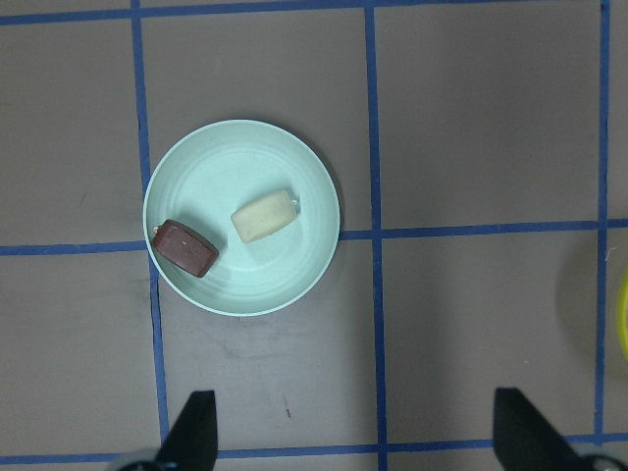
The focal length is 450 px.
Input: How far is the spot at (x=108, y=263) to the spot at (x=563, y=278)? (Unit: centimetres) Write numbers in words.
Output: Forty-nine centimetres
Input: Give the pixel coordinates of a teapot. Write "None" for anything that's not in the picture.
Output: None
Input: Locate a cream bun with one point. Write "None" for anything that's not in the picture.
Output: (x=262, y=216)
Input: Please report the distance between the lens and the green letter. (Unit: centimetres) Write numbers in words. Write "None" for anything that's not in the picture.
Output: None
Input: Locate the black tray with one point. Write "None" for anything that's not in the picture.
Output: None
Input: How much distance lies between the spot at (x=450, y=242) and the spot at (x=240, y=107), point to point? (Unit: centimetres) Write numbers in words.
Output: Twenty-seven centimetres
